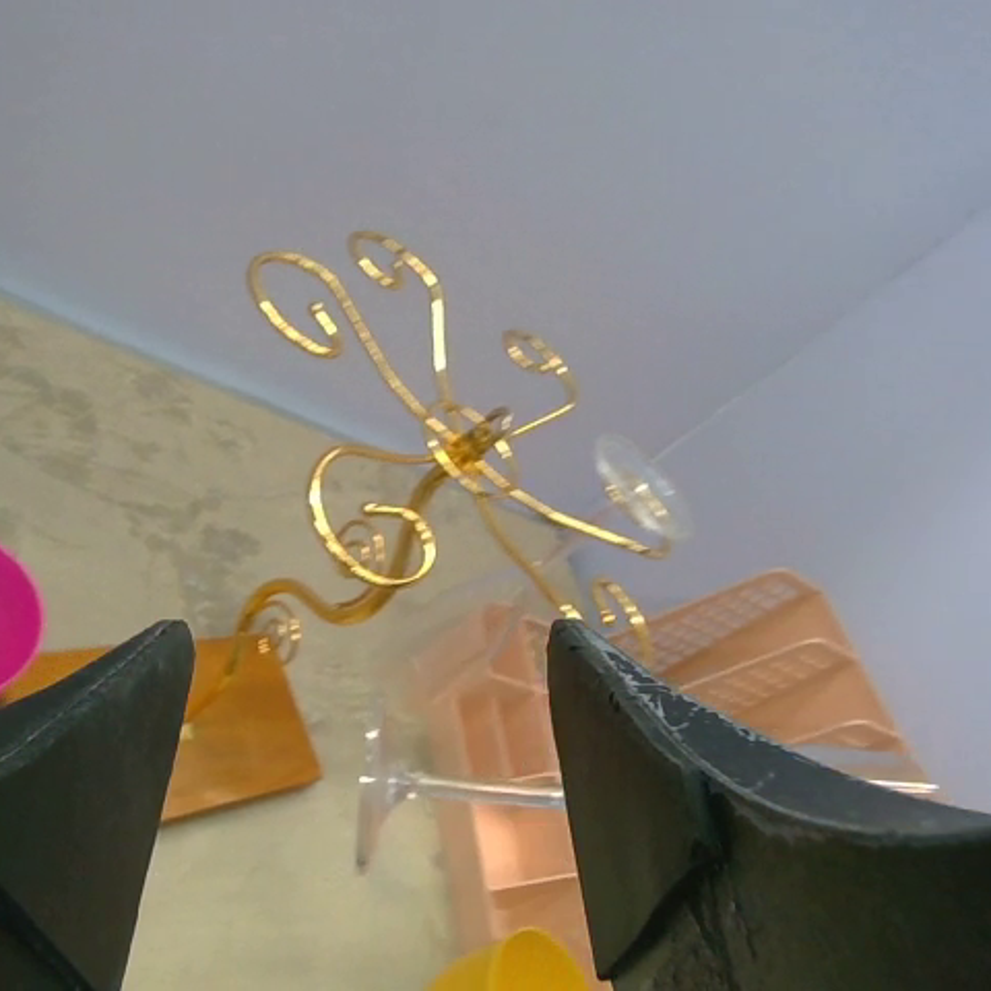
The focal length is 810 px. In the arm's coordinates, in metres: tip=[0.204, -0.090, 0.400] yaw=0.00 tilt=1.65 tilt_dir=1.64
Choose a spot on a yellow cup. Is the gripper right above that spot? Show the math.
Yellow cup: pixel (529, 961)
Where the gripper would land: left of the picture
Offset right in the picture ≈ 0.291 m
Offset up in the picture ≈ 0.068 m
Picture right, in the arm's axes = (cos(yaw), sin(yaw)) = (cos(0.00), sin(0.00)) = (1.000, 0.000)
Picture up, in the arm's axes = (-sin(yaw), cos(yaw)) = (0.000, 1.000)
Move = offset right × picture right + offset up × picture up = 0.291 × (1.000, 0.000) + 0.068 × (0.000, 1.000) = (0.291, 0.068) m
Target = tip + move = (0.204, -0.090) + (0.291, 0.068) = (0.495, -0.022) m
Length of the move = √(0.291² + 0.068²) = 0.299 m
Lined up (within 0.02 m)? 0.299 ≥ 0.02, so no
